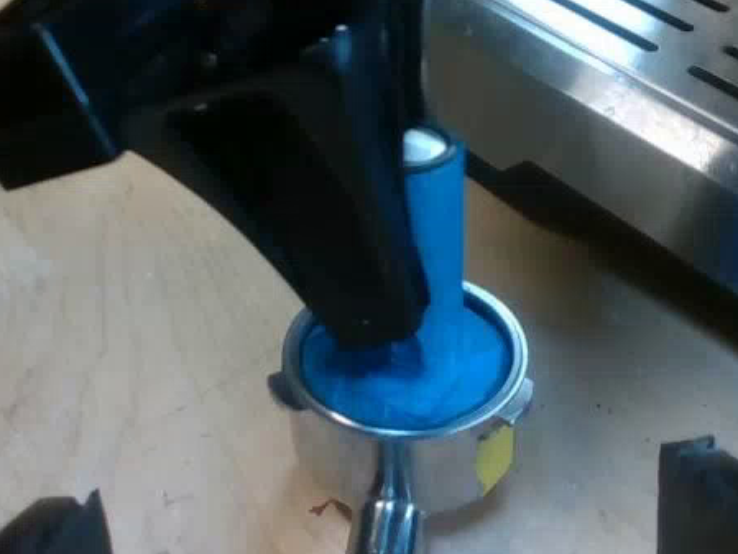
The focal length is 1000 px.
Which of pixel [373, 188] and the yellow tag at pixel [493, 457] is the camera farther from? The yellow tag at pixel [493, 457].
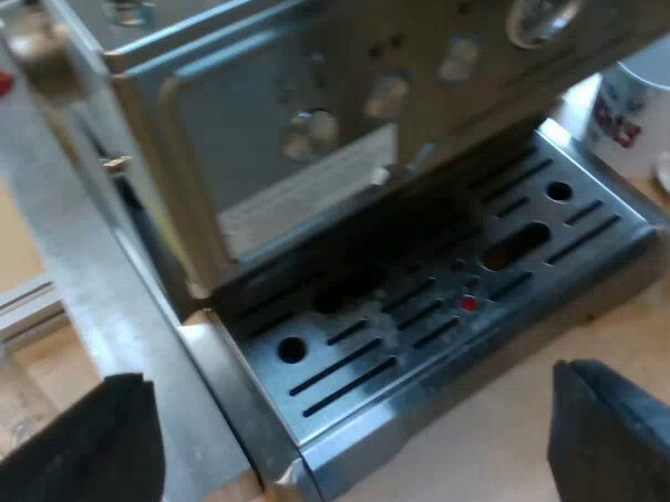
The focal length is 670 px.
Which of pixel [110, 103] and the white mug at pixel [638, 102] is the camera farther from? The white mug at pixel [638, 102].
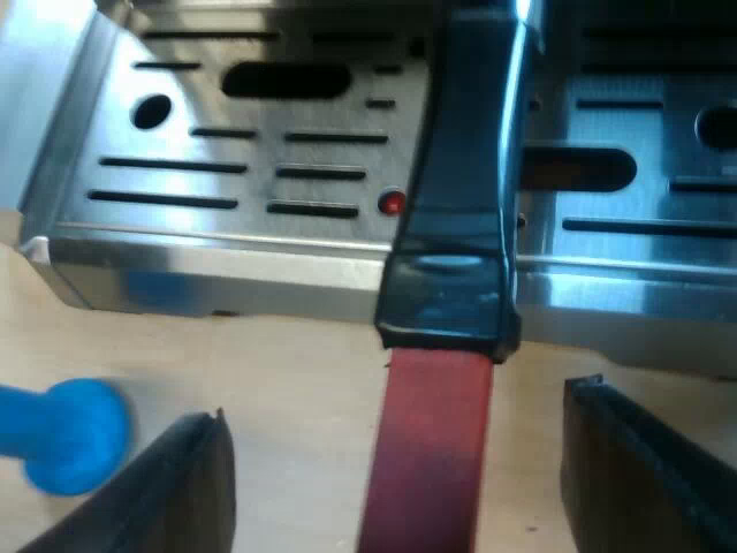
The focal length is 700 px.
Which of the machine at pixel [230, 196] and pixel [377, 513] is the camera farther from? The machine at pixel [230, 196].
